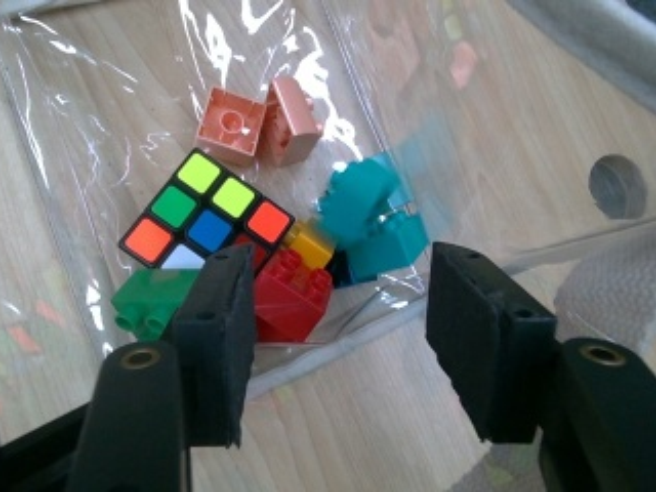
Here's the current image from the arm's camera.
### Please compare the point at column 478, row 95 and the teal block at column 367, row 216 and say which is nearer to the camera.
The teal block at column 367, row 216

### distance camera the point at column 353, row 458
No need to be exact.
249 mm

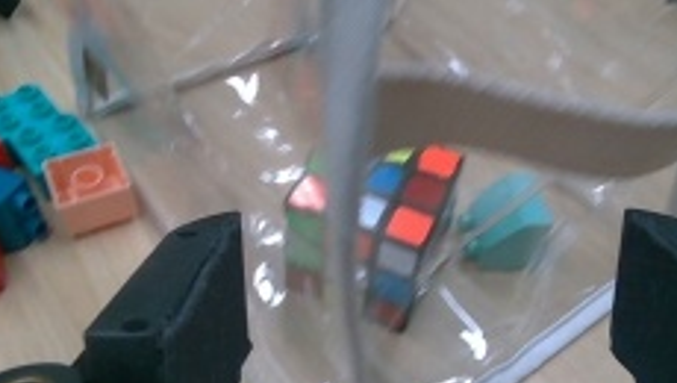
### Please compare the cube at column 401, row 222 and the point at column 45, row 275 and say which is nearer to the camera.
The cube at column 401, row 222

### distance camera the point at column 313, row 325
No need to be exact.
270 mm

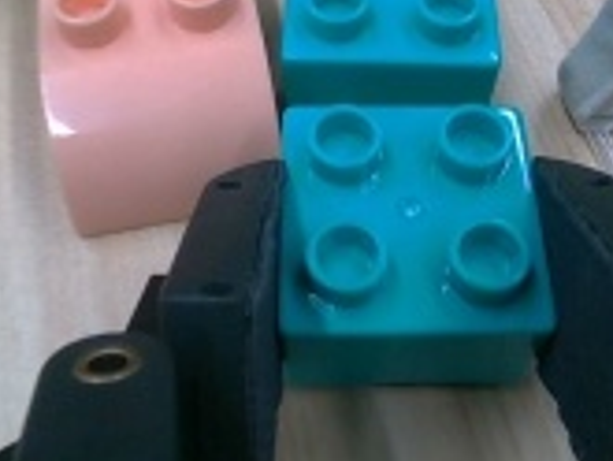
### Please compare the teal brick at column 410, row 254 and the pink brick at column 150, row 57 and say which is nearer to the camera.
The teal brick

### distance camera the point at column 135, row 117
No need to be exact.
110 mm

